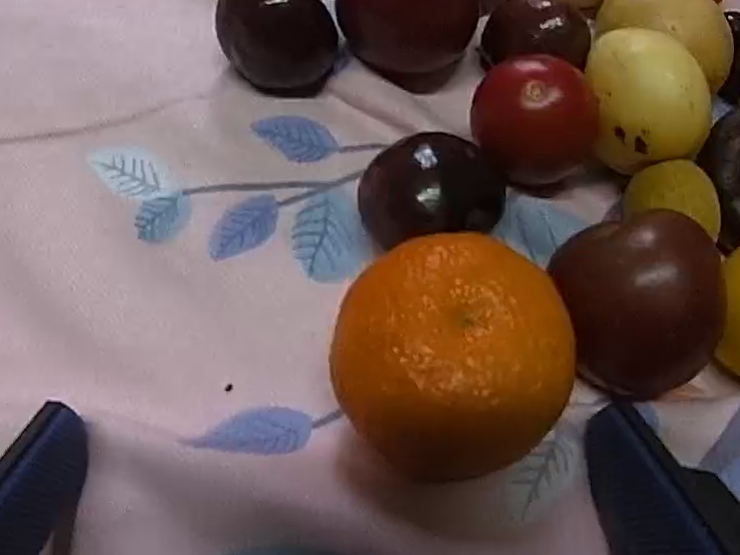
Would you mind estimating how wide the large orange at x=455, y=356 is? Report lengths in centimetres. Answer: 4.3 cm
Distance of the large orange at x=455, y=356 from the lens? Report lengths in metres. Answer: 0.095 m
